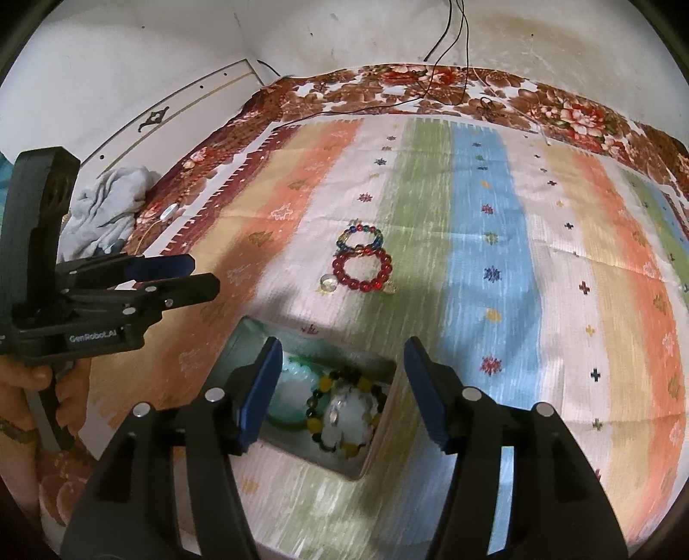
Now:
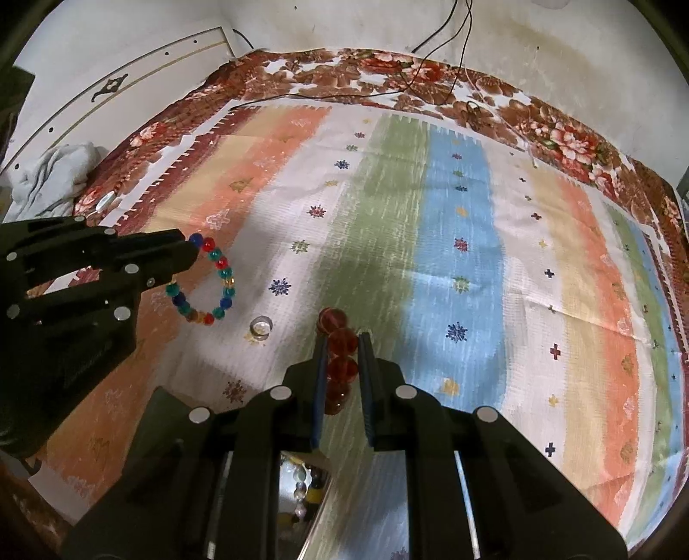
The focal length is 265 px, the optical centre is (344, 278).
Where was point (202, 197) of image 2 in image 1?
[264, 198]
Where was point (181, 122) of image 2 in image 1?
[229, 145]
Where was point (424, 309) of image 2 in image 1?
[462, 258]
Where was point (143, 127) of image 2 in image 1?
[192, 152]
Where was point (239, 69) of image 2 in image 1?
[272, 95]
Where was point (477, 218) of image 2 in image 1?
[499, 188]
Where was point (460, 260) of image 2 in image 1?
[488, 220]
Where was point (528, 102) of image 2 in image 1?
[535, 89]
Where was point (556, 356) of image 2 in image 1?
[585, 292]
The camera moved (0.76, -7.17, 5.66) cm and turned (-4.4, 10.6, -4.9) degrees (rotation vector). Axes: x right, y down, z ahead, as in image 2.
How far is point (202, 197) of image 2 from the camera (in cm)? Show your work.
Same point in image 1: (264, 198)
Lens distortion: too large to triangulate
Depth by eye ≈ 35.7 cm
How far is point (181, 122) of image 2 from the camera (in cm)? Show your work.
Same point in image 1: (229, 145)
Lens distortion: too large to triangulate
Depth by eye ≈ 51.1 cm
